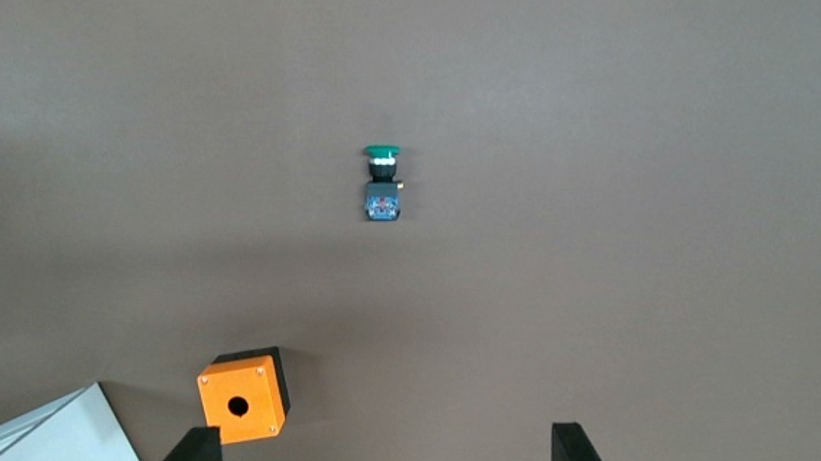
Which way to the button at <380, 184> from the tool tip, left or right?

Left, as far as I can tell.

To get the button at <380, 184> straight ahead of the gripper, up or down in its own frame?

You'd move up.

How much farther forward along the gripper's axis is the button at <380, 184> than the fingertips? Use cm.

43.2 cm ahead.

